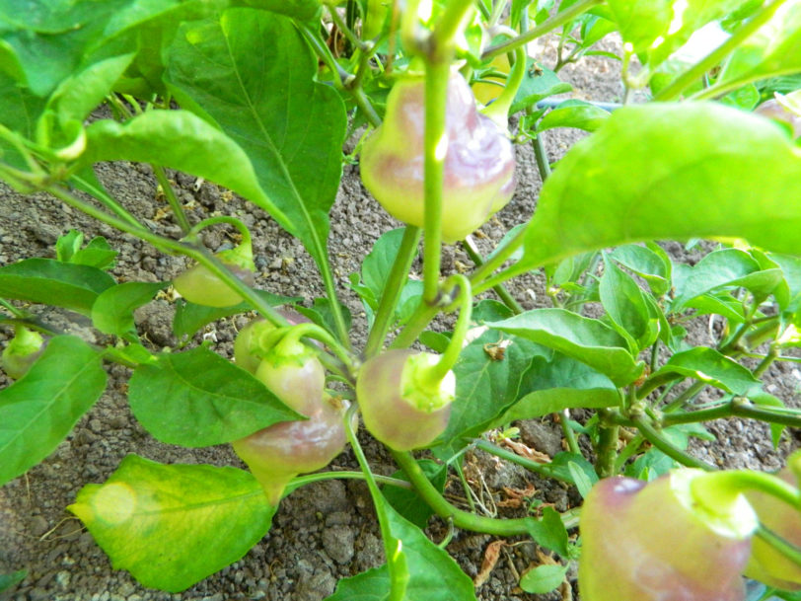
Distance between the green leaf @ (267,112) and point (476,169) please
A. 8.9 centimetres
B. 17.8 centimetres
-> A. 8.9 centimetres
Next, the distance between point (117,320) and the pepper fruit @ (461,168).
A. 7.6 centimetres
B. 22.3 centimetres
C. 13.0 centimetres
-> C. 13.0 centimetres
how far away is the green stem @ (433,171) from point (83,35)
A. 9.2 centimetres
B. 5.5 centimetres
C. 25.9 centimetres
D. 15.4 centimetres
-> A. 9.2 centimetres
